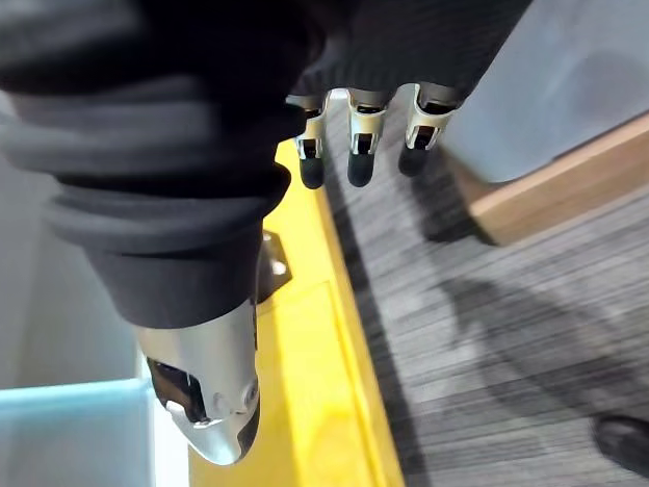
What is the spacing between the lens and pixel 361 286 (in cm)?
76.0

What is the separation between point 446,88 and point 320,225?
45.7 centimetres

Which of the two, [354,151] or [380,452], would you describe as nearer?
[354,151]

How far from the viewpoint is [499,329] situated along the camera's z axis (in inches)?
22.17

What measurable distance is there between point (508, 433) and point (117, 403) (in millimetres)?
967

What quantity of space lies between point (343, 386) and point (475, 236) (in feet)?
1.26

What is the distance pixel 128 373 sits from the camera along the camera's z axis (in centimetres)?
90.5

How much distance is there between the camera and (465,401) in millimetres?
569

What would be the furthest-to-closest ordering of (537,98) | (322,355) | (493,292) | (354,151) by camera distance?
1. (493,292)
2. (322,355)
3. (537,98)
4. (354,151)

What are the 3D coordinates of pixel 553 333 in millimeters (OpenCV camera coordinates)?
(368, 145, 515)

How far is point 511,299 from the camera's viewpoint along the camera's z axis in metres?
0.56

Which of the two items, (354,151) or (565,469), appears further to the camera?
(565,469)

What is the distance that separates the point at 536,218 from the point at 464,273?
0.18m

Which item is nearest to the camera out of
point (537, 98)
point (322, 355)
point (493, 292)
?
point (537, 98)

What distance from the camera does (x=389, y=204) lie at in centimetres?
76.5

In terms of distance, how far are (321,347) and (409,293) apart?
0.888ft

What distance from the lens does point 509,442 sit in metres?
0.52

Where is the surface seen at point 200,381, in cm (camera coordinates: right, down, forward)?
(-2.4, 2.7, 6.1)

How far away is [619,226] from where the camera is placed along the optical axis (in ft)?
1.62

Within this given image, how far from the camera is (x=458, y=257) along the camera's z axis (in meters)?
0.64

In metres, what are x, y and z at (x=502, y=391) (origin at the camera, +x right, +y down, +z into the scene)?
(0.301, 0.251, 0.537)

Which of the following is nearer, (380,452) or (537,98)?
(537,98)

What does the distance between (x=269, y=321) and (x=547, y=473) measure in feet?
1.62
